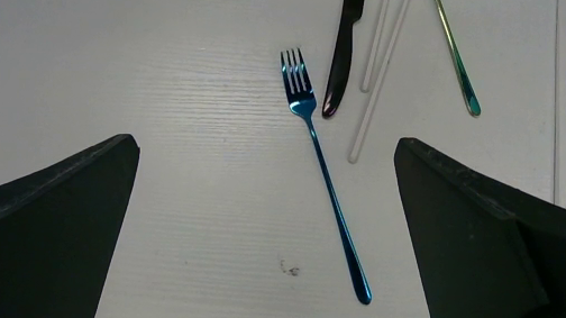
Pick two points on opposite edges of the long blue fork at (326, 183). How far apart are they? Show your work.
Actual size ≈ 21.8 cm
Endpoints: (286, 51), (364, 304)
Apparent size = √((364 - 286)² + (304 - 51)²) = 265 px
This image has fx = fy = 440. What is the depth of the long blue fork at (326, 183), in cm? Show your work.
Depth = focal length · actual size / apparent size = 440 · 21.8 / 265 = 36.2 cm
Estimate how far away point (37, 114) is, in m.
0.375
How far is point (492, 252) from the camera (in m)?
0.082
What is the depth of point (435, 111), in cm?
38.8
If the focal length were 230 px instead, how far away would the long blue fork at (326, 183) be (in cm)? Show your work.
Depth = focal length · actual size / apparent size = 230 · 21.8 / 265 = 18.9 cm
